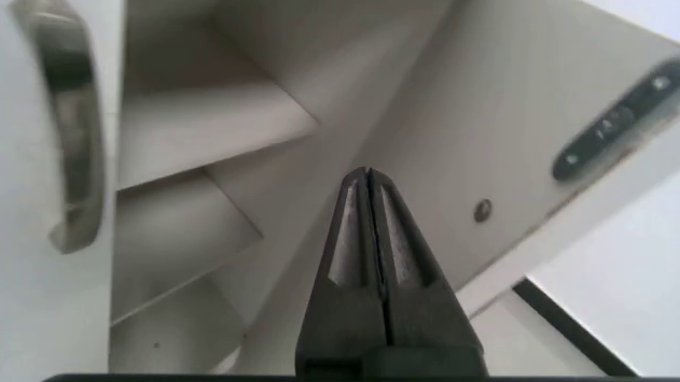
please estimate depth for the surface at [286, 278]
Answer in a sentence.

The distance from the camera to the surface at [286, 278] is 51.9 centimetres.

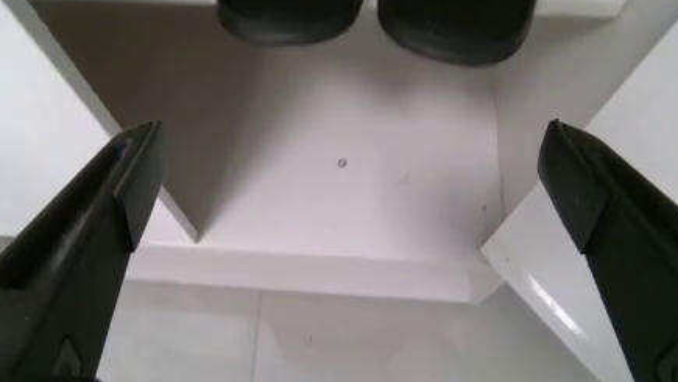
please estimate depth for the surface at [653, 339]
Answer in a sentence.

The distance from the camera to the surface at [653, 339] is 8.9 centimetres.

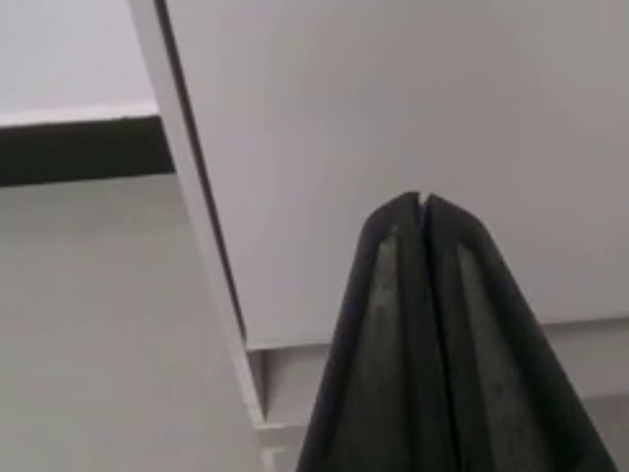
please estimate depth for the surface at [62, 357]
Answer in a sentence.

The distance from the camera to the surface at [62, 357] is 57.6 centimetres.

